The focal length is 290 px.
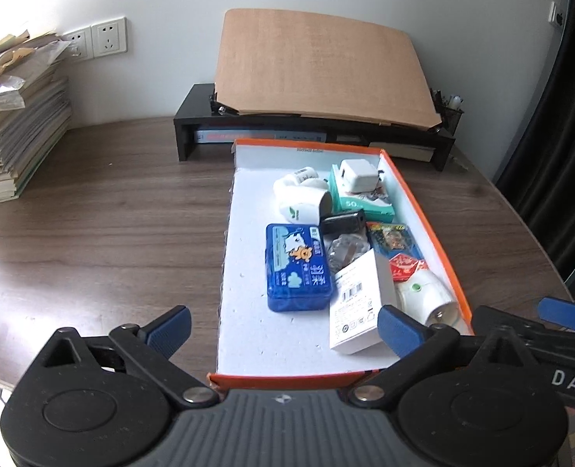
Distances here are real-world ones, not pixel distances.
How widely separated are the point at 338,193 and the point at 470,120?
59.8cm

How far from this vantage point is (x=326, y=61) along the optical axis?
1.417 ft

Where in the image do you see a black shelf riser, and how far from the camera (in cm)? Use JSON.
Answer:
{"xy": [193, 120], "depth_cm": 38.7}

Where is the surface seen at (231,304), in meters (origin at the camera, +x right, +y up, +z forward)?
(-0.052, -0.066, 0.262)

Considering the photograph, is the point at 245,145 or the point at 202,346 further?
the point at 245,145

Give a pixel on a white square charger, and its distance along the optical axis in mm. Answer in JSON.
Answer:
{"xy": [358, 175], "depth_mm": 335}

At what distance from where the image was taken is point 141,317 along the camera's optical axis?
0.789 feet

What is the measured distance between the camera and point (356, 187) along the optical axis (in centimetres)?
34.5

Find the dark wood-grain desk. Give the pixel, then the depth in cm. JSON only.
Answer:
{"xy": [111, 225], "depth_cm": 32.1}

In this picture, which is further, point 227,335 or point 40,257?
point 40,257

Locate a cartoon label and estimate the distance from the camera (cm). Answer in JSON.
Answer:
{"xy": [297, 268], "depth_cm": 25.9}

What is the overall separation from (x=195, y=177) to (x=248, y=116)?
11.7 centimetres

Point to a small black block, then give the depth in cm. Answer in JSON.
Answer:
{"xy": [343, 221], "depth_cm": 30.7}

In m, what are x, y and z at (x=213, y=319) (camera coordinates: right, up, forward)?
(-0.068, -0.078, 0.250)

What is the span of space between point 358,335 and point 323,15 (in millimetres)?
569

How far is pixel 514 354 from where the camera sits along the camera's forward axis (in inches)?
2.62

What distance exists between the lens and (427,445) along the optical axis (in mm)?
39

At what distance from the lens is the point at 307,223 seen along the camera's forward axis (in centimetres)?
31.9

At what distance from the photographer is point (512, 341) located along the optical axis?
70 mm

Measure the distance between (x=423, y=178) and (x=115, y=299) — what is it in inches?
19.62

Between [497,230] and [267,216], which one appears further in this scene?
[497,230]

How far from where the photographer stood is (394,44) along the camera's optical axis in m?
0.467

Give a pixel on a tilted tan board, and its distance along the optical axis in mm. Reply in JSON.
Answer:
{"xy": [317, 62], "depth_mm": 429}
